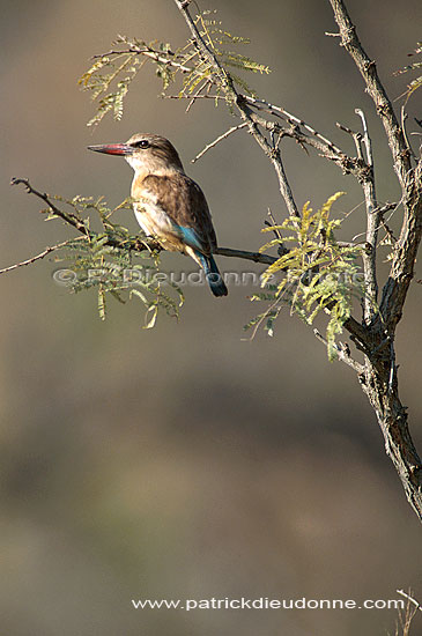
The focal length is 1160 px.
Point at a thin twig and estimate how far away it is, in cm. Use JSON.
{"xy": [371, 227], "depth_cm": 102.7}
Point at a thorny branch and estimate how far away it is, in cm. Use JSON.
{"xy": [116, 239], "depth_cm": 99.2}
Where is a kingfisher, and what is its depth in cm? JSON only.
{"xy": [169, 201], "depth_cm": 129.0}
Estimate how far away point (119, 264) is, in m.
0.983
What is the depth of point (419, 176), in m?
0.984
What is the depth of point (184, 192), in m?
1.319
